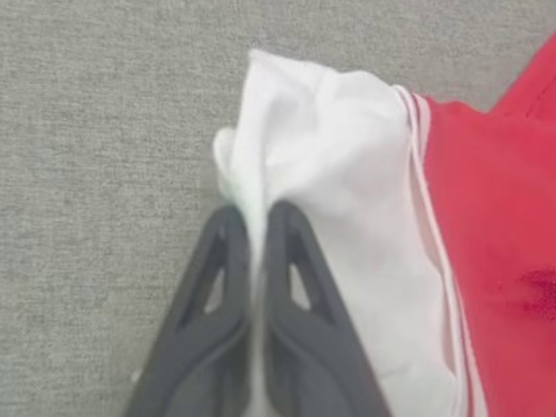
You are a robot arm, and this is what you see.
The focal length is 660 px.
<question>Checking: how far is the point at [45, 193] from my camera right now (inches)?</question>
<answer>Close to 8.6in.</answer>
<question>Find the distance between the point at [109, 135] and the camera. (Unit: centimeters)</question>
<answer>Its depth is about 23.5cm.</answer>
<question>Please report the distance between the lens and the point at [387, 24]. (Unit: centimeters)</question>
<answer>About 30.4cm from the camera.</answer>
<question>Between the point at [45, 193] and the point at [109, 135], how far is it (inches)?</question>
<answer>~1.2in</answer>
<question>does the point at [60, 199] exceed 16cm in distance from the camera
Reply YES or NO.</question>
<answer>YES</answer>
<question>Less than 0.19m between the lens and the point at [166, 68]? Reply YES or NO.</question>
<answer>NO</answer>
